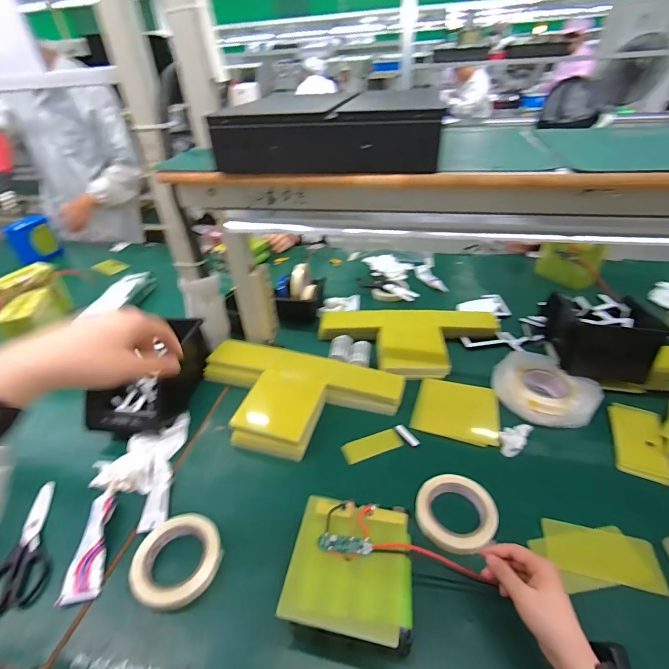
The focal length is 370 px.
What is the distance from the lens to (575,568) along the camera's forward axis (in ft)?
1.62

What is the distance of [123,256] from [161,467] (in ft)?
3.89

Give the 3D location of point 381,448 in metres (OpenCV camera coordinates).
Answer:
(0.084, 0.202, 0.655)

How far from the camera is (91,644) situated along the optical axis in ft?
1.46

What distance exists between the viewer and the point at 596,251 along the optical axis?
0.97 meters

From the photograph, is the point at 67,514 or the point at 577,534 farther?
the point at 67,514

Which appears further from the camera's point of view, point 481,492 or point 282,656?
point 481,492

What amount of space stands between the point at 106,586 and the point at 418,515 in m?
0.44

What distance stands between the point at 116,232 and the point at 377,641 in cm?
180.3

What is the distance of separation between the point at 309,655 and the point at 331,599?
0.08 metres

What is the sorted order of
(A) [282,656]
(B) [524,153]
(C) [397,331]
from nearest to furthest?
1. (A) [282,656]
2. (C) [397,331]
3. (B) [524,153]

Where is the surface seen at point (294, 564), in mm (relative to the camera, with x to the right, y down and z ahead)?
(-48, 277, 445)

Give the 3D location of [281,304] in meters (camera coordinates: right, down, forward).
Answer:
(-0.138, -0.078, 0.965)

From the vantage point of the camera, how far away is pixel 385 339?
0.81 metres

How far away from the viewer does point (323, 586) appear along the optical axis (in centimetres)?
42.7

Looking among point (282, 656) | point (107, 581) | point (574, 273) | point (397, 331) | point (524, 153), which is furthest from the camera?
point (524, 153)

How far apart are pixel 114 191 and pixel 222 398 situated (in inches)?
50.31

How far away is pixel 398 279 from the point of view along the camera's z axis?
3.582ft

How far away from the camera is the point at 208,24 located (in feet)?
1.77

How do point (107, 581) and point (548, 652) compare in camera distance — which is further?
point (107, 581)

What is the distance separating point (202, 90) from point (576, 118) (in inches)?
37.71

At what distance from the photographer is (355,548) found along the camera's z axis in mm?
455

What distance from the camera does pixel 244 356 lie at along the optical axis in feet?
2.60
